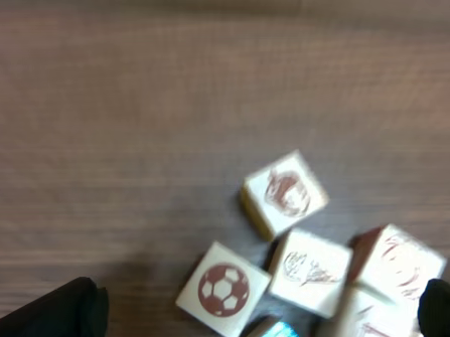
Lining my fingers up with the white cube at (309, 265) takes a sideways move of 2.6 centimetres to the right.
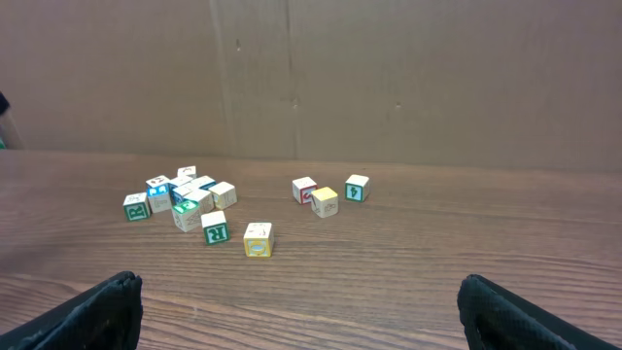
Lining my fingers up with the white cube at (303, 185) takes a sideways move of 0.9 centimetres to the left.
